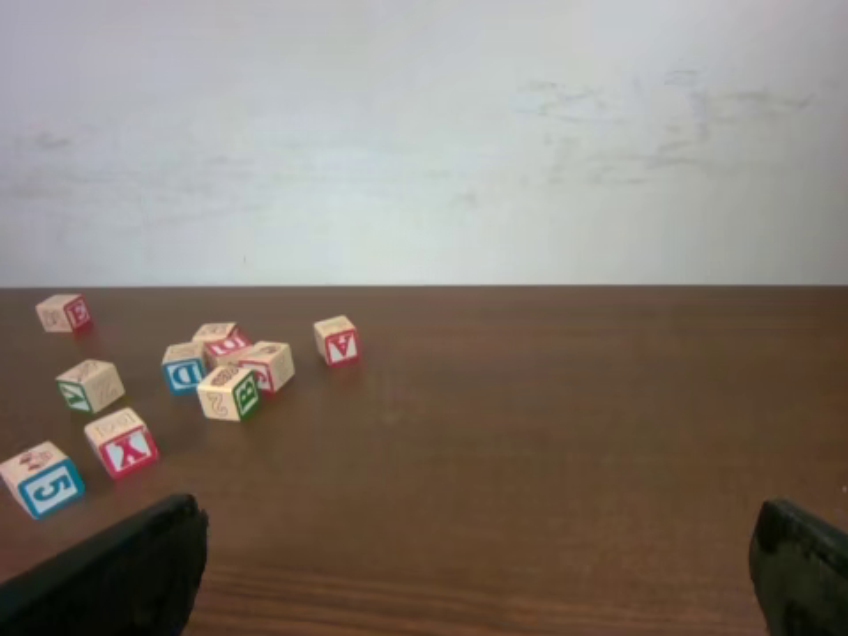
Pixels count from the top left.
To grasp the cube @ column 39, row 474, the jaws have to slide left.
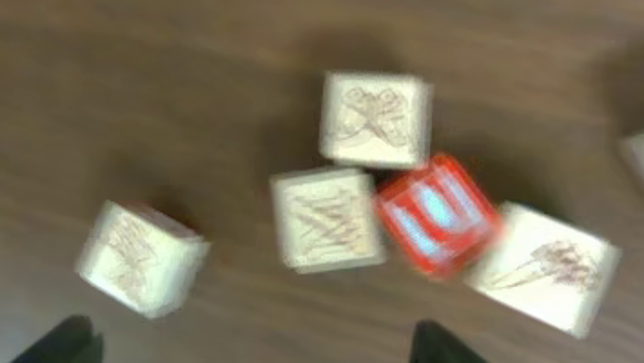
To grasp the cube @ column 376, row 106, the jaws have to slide right.
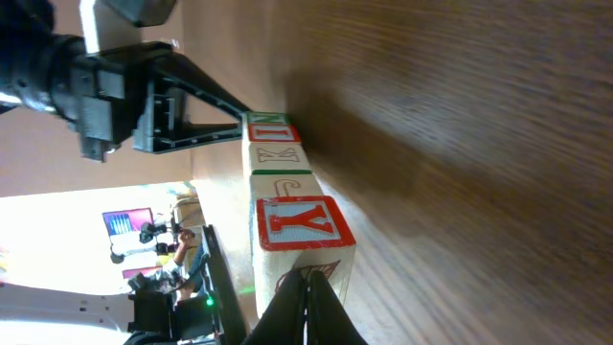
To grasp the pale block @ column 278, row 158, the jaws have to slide left.
